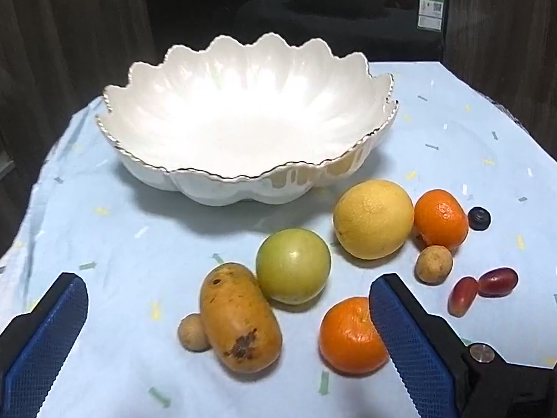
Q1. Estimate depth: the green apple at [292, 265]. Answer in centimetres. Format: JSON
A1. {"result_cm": 20.4}

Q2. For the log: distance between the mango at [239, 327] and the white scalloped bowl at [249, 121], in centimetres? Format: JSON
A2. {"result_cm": 26.9}

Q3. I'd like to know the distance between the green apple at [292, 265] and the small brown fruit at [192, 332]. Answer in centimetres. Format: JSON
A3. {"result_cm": 6.9}

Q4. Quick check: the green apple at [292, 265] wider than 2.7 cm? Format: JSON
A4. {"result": true}

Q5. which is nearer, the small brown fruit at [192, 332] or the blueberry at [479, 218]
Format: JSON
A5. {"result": "small brown fruit"}

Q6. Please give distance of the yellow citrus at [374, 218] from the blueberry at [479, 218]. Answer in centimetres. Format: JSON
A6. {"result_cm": 11.1}

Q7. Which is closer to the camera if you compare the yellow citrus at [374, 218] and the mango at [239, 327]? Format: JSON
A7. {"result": "mango"}

